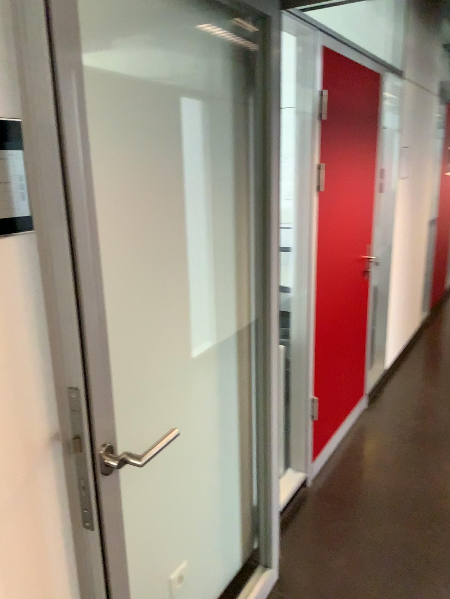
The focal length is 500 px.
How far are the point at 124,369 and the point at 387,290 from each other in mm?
2855

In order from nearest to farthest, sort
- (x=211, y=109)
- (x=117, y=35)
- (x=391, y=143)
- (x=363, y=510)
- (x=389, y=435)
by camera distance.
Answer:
(x=117, y=35)
(x=211, y=109)
(x=363, y=510)
(x=389, y=435)
(x=391, y=143)

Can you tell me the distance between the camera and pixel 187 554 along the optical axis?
1.68 m

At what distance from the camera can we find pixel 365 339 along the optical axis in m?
3.45

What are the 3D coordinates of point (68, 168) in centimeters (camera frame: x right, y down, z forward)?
(-27, -21, 86)

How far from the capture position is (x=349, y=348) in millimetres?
3086

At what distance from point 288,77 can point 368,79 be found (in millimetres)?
997

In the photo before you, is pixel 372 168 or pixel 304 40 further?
pixel 372 168

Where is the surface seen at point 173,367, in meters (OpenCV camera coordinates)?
(-0.15, 0.22, 1.48)

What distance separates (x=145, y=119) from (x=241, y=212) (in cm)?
56

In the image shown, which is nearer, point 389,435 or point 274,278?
point 274,278

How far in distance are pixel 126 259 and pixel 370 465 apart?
2.09 metres

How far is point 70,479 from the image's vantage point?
105cm

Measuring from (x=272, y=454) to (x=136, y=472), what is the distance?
27.4 inches

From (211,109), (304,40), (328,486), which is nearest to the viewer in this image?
(211,109)

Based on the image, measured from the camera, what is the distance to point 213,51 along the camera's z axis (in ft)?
4.84

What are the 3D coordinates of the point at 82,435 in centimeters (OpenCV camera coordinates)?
(-28, 28, 100)

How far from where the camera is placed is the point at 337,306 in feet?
9.22

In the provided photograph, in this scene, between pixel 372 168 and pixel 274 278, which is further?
pixel 372 168

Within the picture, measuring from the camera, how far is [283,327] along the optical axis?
2107 millimetres

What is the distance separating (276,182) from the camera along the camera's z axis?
169 cm

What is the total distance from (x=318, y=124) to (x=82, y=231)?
1638 mm

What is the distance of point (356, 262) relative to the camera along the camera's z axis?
296 cm
